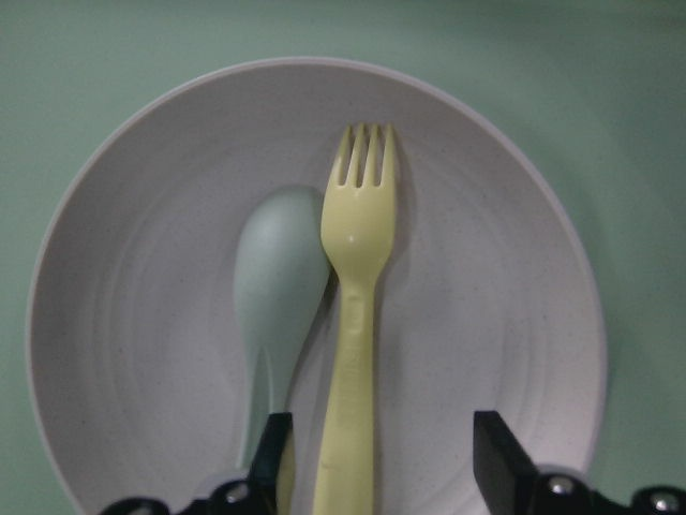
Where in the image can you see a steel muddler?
not in frame
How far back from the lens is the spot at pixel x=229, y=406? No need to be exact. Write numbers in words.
seven inches
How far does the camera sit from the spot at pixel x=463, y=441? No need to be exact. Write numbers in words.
seven inches
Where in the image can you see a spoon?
x=280, y=290
